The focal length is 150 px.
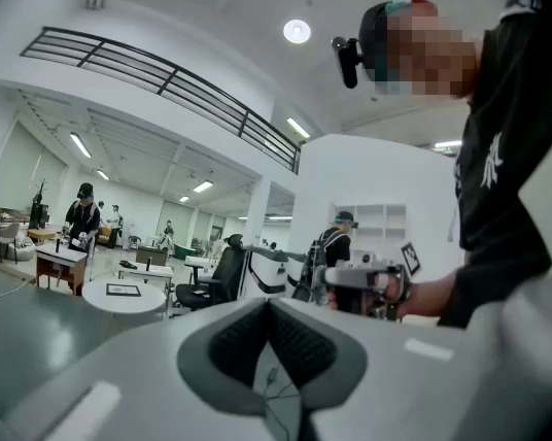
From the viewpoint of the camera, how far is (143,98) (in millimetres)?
1369

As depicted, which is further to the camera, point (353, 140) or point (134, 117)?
point (353, 140)

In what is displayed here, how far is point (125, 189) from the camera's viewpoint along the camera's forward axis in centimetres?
440.3

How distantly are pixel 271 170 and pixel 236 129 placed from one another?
106.4cm

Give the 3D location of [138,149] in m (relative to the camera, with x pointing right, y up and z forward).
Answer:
(-2.975, 1.563, 2.498)

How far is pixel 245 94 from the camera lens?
289.8cm

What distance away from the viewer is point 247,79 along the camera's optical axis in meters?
2.918

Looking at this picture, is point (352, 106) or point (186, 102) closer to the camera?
point (186, 102)

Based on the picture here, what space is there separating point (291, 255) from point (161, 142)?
10.450 feet

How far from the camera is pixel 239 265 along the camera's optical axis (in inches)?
67.25

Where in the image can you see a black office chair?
(218, 277)

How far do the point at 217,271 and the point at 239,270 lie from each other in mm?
331

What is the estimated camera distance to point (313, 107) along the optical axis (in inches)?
163.73

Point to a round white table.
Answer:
(95,301)

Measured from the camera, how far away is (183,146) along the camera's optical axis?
7.456 ft

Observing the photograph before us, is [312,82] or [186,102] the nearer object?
[186,102]

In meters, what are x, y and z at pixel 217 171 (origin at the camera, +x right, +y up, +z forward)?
(-1.399, 1.195, 3.515)

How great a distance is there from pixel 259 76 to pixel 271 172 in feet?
8.763

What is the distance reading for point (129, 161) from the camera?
3.099m
